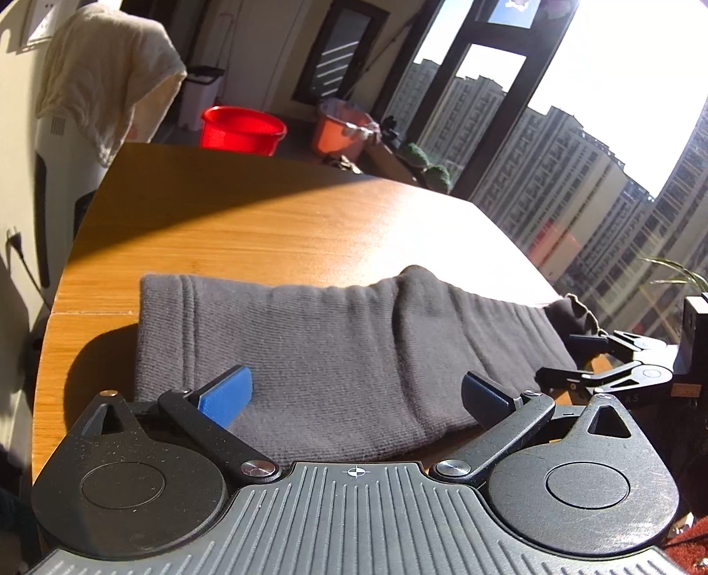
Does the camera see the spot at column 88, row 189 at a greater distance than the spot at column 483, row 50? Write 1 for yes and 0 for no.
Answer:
0
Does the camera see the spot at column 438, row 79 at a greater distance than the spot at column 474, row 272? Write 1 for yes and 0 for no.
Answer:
1
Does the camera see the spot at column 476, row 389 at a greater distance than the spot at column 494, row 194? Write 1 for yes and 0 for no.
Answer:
0
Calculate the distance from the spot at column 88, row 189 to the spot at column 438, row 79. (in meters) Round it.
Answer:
Roughly 2.0 m
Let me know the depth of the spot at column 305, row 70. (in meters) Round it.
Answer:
Roughly 2.0 m
